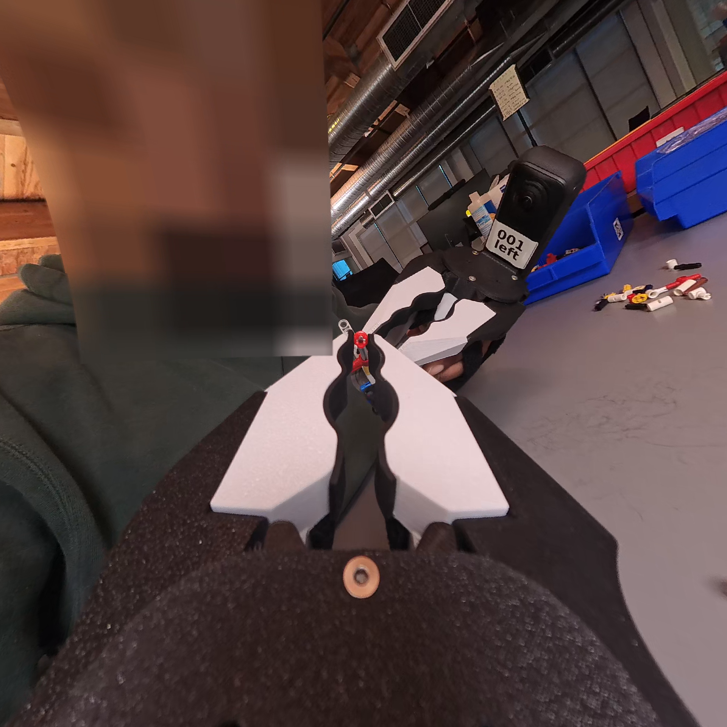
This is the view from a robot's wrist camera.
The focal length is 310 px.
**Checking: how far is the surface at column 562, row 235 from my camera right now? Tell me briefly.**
About 667 mm from the camera.

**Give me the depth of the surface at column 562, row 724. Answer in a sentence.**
It's 37 mm away.

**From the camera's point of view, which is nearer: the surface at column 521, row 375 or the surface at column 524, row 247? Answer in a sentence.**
Pretty sure it's the surface at column 524, row 247.

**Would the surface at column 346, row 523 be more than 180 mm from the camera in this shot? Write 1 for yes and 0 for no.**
1

